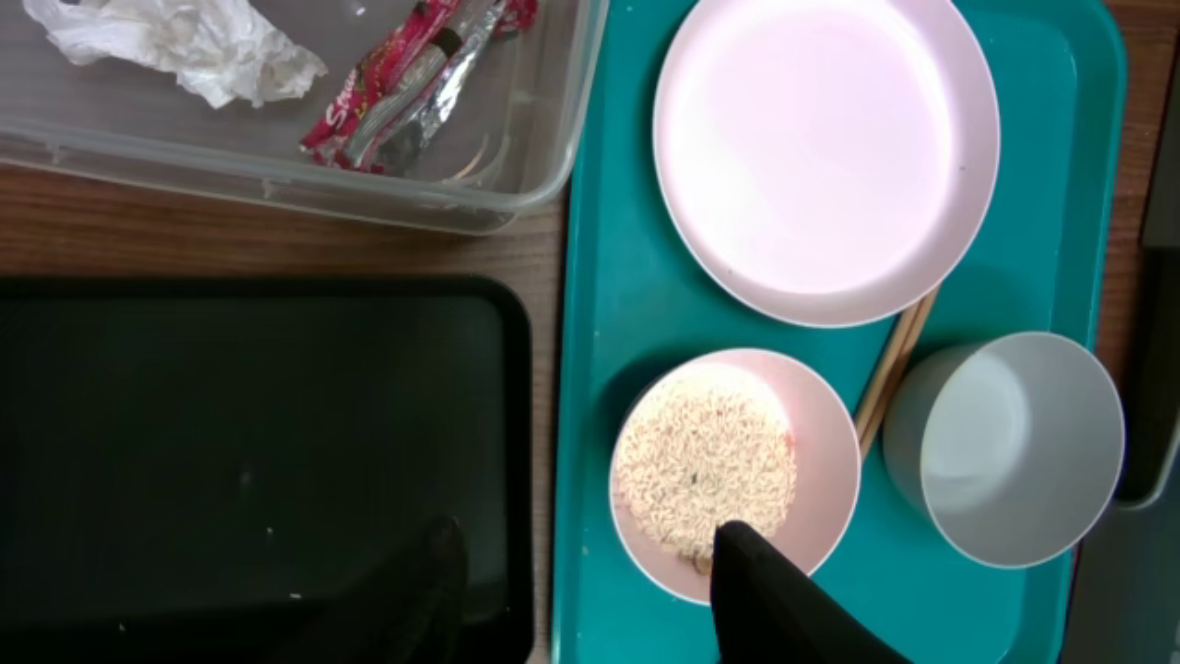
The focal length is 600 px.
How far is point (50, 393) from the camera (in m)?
0.26
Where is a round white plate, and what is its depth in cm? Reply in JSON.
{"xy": [825, 131], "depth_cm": 31.5}
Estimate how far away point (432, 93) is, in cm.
23.8
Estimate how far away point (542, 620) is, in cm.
30.6
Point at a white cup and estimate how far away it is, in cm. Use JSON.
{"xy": [1005, 434], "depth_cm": 34.5}
